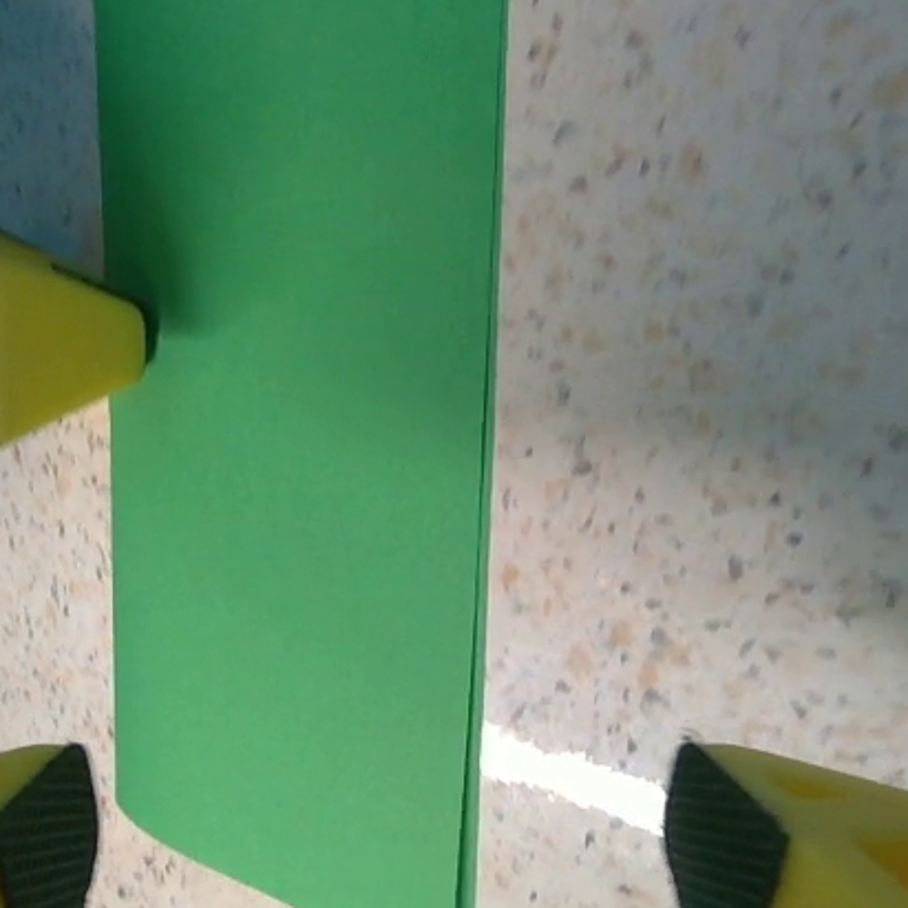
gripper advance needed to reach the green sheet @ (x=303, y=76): 0.104 m
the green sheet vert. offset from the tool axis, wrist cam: up by 0.067 m
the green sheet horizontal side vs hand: left
